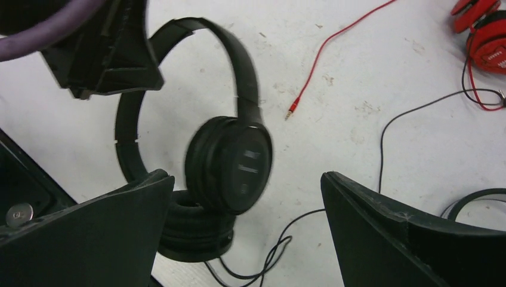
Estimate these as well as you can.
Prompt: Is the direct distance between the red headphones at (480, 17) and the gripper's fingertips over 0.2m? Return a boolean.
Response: True

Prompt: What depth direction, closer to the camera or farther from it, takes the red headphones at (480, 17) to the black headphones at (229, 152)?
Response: Closer.

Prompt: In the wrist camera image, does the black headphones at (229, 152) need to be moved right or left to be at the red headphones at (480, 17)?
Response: Right.

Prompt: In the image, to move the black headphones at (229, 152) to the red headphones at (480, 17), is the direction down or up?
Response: Up.

